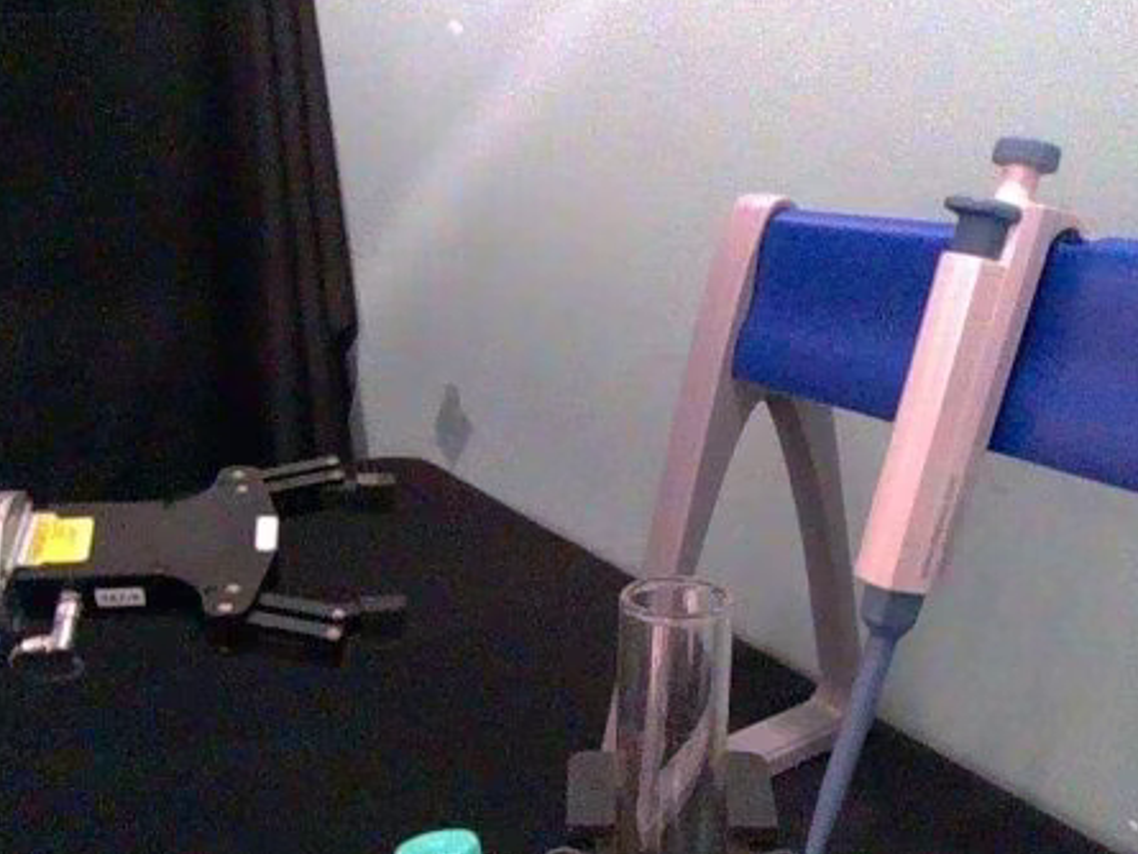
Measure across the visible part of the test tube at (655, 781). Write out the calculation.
Physical span ≈ 1.5 cm
Endpoints: (617, 781), (722, 781)
Span in pixels = 722 - 617 = 105 px
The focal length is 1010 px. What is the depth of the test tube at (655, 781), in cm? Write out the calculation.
Depth = focal length * physical span / span in pixels = 1010 * 1.5 / 105 = 14.4 cm
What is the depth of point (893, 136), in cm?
46.6
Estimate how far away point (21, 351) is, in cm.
86.9
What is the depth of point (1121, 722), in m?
0.425
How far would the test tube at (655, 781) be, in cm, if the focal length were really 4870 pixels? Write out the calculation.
Depth = focal length * physical span / span in pixels = 4870 * 1.5 / 105 = 69.6 cm
